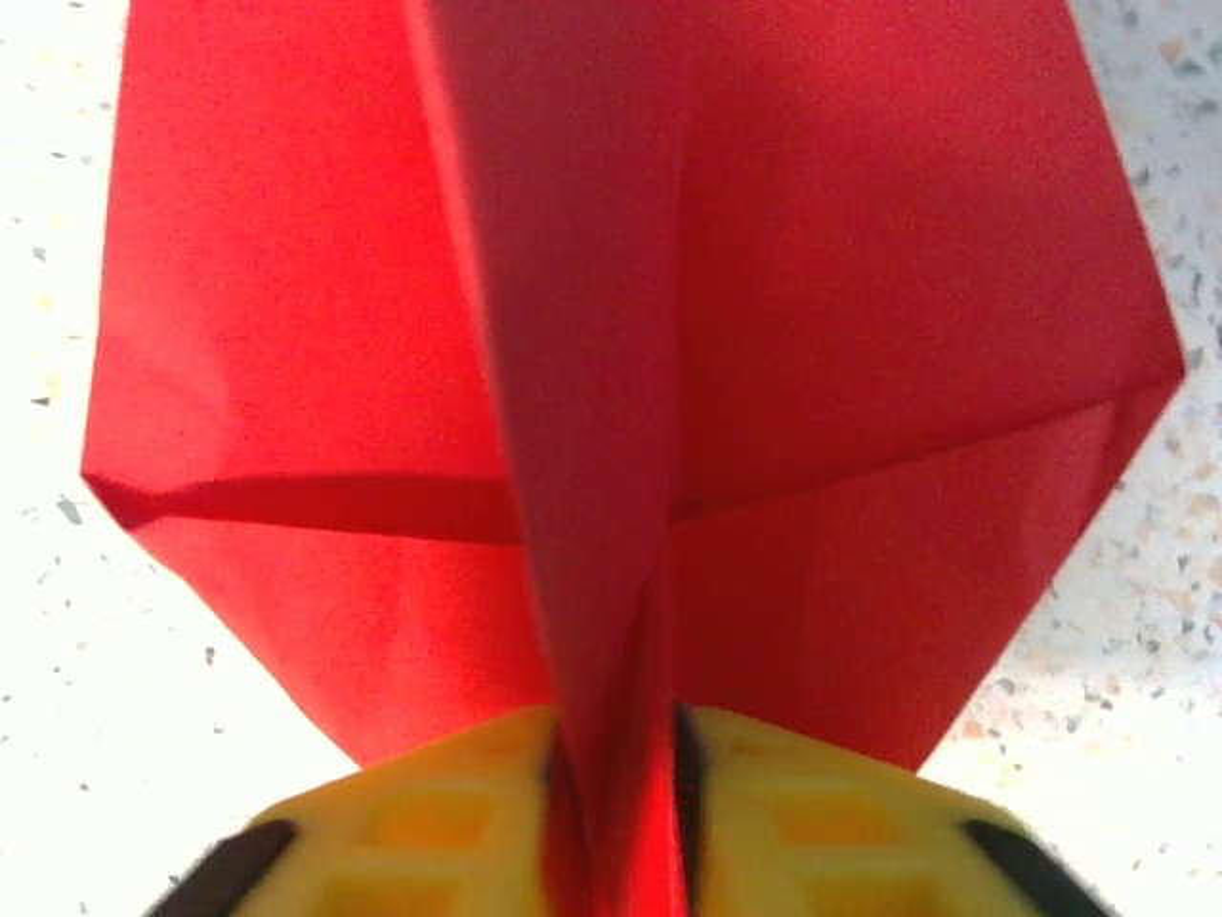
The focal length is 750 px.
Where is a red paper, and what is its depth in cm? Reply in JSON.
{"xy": [604, 358], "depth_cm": 8.0}
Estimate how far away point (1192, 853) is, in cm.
10.9
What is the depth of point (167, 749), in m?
0.12
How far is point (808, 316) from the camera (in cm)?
9.3
